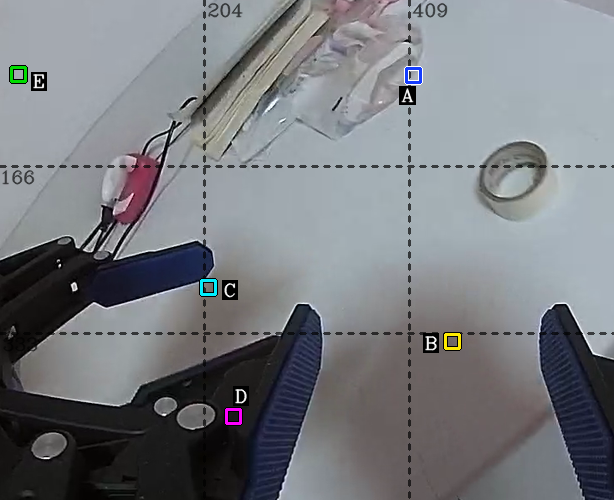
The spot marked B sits 11.2 in from the camera.
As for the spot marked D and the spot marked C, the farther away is the spot marked C.
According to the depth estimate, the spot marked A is 16.8 in from the camera.
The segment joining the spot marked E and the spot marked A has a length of 19.9 in.
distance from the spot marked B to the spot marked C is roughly 9.8 in
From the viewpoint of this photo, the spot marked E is 22.6 in away.
